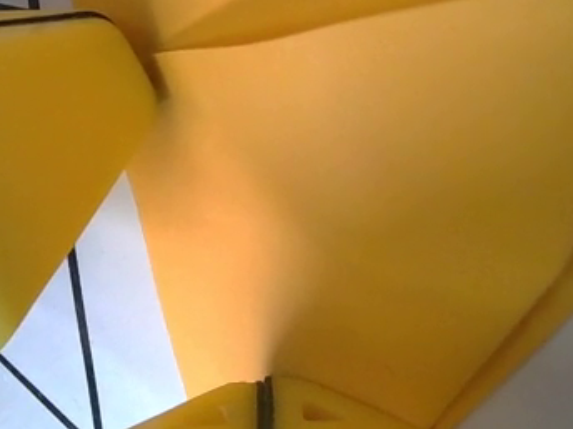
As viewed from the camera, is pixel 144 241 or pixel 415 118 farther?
pixel 144 241

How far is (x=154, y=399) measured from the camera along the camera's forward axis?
127 millimetres

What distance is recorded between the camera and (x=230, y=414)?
3.18 inches

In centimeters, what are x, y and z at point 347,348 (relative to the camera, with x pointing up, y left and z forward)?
(-1.6, -0.7, 8.3)

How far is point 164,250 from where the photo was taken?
0.346 feet

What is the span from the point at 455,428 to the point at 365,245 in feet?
0.075

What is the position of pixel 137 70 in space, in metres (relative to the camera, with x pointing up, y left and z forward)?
(0.019, 0.020, 0.086)

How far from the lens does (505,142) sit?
0.060m

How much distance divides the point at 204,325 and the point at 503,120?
62mm

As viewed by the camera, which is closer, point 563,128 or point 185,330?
point 563,128

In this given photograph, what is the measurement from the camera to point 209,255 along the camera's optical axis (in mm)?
97

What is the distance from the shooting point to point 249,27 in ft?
0.249

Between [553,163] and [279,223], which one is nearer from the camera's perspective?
[553,163]

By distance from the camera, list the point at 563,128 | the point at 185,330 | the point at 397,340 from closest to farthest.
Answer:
the point at 563,128 → the point at 397,340 → the point at 185,330

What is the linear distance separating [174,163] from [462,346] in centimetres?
4.7

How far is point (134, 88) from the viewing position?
0.085 metres

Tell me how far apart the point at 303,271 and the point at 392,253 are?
1.5 cm

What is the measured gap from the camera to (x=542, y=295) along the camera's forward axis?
6.3 cm

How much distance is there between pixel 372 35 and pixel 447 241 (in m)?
0.022

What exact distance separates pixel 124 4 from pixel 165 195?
29mm

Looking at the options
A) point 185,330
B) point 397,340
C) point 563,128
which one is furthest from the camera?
point 185,330

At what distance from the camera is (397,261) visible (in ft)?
0.238

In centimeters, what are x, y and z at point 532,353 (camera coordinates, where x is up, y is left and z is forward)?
(-1.3, -2.4, 6.6)
